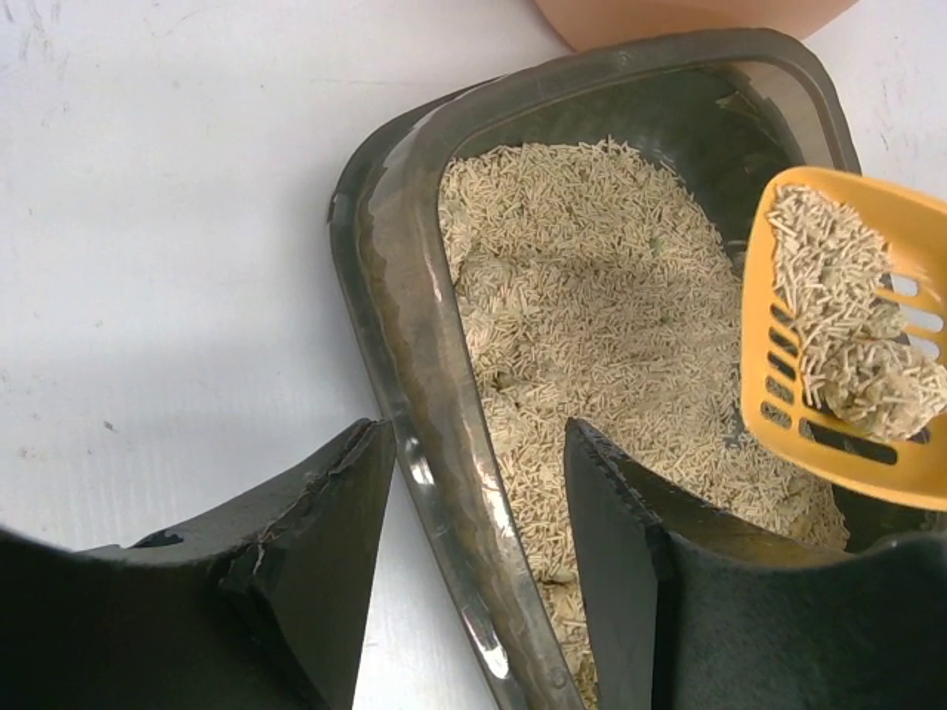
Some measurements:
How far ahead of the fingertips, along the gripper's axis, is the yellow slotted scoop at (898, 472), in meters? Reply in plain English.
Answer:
The forward distance from the fingertips along the gripper's pointing direction to the yellow slotted scoop at (898, 472) is 0.013 meters.
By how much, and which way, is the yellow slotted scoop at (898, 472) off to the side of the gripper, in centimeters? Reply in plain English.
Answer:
The lateral move that lines the hand up with the yellow slotted scoop at (898, 472) is 14.0 centimeters right.
